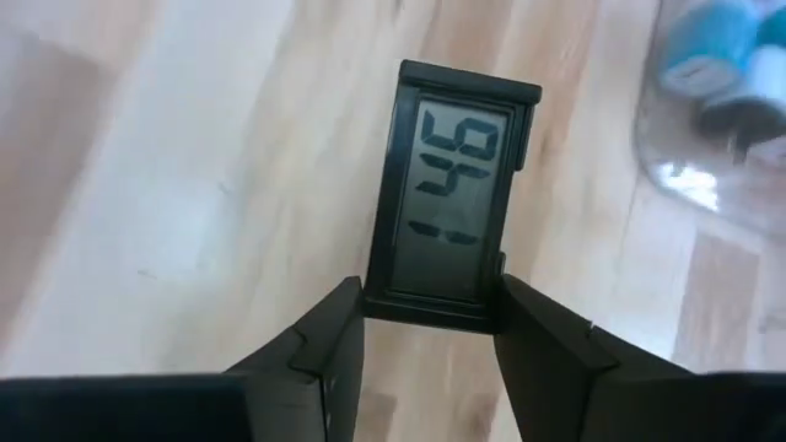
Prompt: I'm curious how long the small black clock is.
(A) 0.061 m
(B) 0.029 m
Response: A

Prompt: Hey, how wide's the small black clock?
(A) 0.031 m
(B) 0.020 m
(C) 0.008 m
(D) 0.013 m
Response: A

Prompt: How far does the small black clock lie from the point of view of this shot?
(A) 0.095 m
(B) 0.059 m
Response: A

